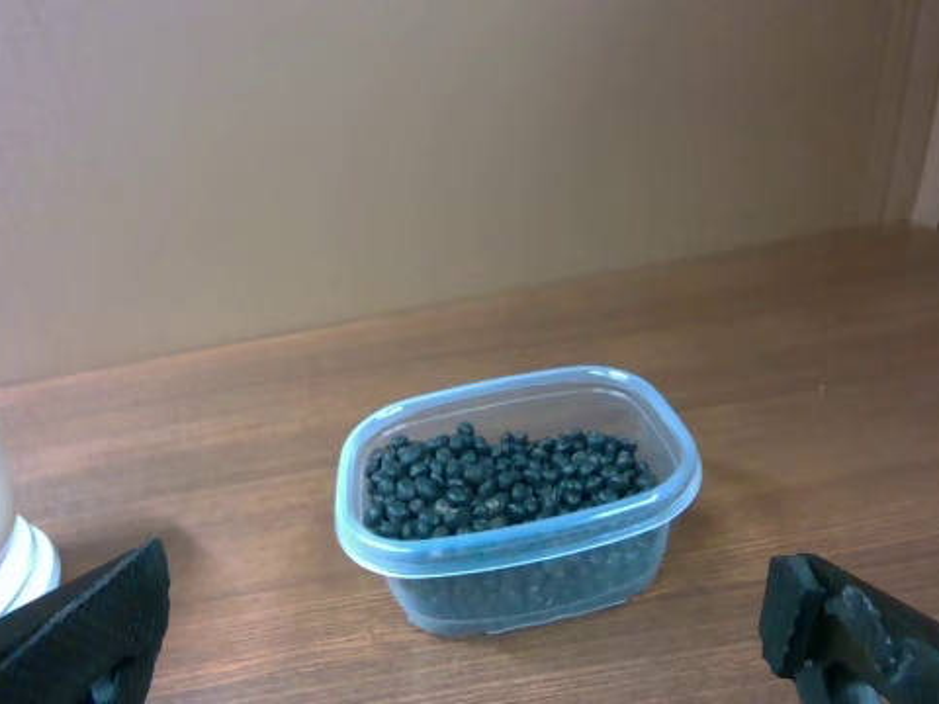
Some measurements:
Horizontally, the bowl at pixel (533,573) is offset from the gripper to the right.
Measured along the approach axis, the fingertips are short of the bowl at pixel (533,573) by 0.13 metres.
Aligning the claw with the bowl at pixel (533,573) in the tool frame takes 0.02 metres to the right and 0.12 metres down.
